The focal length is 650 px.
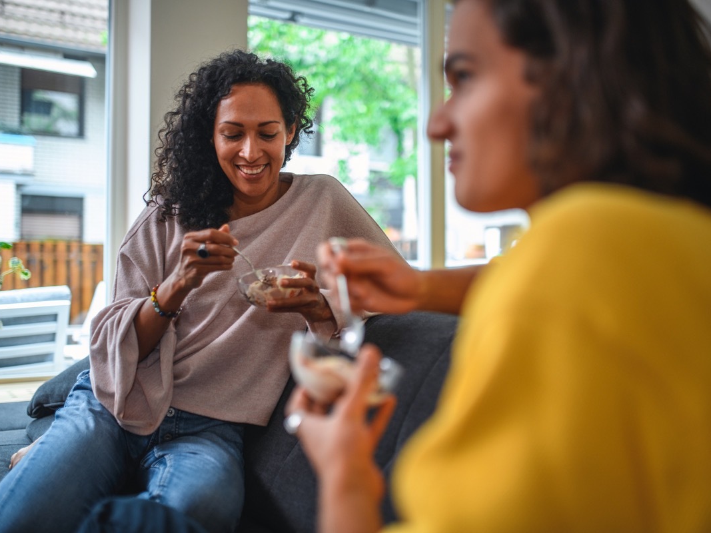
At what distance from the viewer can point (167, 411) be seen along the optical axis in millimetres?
1679

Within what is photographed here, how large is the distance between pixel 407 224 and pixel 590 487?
14.6 ft

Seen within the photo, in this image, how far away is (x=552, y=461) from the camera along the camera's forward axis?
0.48m

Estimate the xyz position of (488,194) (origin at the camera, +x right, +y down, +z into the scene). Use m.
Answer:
(0.15, -0.08, 0.74)

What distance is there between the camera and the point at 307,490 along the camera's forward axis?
4.97 feet

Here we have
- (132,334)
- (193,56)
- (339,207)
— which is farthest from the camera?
(193,56)

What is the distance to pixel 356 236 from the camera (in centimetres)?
192

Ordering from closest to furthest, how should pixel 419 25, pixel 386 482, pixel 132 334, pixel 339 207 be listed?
pixel 386 482, pixel 132 334, pixel 339 207, pixel 419 25

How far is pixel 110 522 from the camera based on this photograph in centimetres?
113

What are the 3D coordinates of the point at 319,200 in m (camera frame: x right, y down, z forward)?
(-0.11, -0.20, 1.95)

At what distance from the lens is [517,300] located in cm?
49

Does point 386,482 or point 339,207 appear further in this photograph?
point 339,207

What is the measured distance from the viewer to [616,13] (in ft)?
2.21

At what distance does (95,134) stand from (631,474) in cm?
329

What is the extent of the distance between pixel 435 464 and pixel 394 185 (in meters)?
4.68

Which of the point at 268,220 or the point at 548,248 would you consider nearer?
the point at 548,248

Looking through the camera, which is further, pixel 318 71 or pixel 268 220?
pixel 318 71

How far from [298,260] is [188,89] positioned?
0.72m

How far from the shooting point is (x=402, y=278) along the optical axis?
1107mm

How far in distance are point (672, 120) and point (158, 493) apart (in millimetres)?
1269

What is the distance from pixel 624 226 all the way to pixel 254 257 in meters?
1.45

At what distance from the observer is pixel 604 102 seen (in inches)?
26.0

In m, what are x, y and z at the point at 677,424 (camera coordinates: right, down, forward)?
(0.24, 0.12, 0.49)
